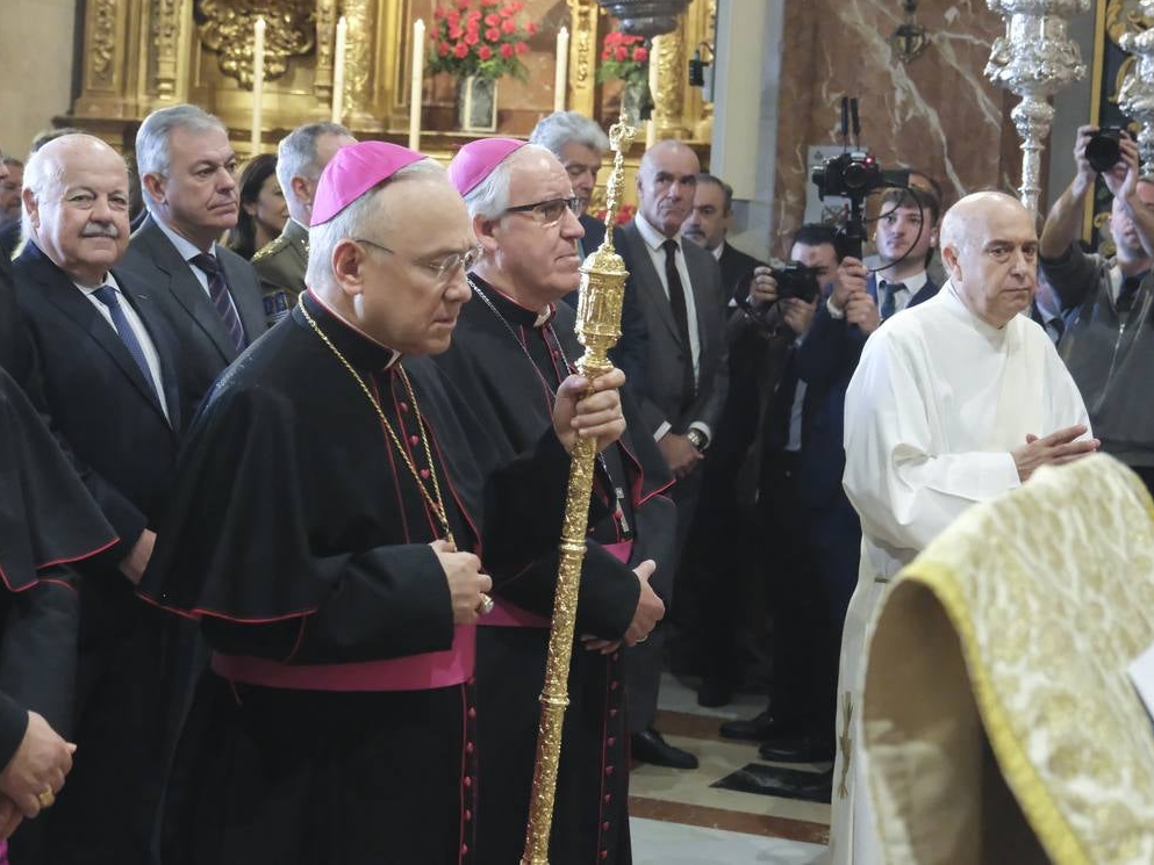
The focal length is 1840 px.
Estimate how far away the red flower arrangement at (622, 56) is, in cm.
1067.2
